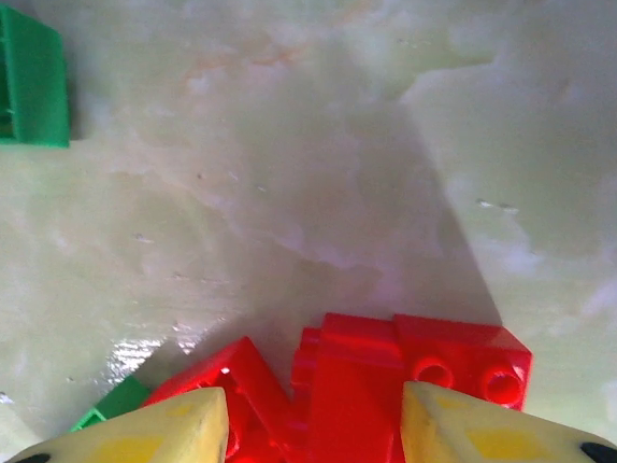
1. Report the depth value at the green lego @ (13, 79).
Maybe 3.9 inches.
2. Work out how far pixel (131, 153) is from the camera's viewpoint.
Roughly 4.8 inches.
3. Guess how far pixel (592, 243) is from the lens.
Depth: 4.4 inches.
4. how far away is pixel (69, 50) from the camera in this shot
4.7 inches, roughly.
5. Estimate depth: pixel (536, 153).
Roughly 4.4 inches from the viewpoint.
